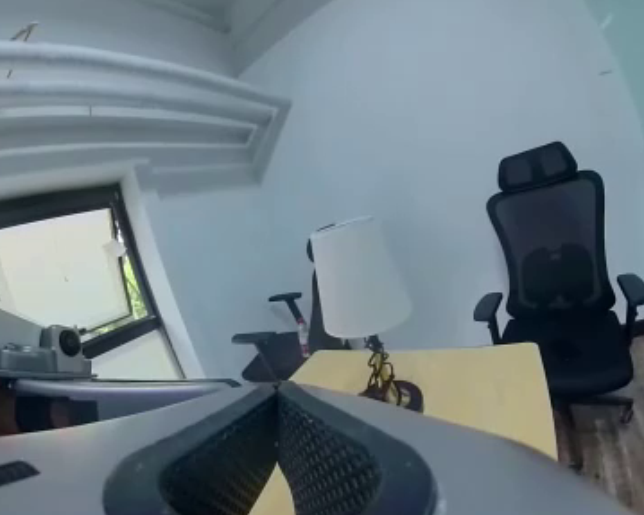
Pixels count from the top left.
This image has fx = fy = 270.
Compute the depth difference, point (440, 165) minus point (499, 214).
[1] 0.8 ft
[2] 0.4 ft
[1]
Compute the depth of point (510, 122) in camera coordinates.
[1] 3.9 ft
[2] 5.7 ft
[1]
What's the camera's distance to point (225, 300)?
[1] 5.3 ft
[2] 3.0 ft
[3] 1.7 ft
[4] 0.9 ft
[1]
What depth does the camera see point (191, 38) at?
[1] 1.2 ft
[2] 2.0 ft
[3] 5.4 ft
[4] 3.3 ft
[3]
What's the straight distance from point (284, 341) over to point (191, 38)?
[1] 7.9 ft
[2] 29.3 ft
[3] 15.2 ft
[1]
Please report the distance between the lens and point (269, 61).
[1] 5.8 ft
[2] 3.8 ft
[1]
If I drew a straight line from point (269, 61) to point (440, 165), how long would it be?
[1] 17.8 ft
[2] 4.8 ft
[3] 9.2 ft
[2]
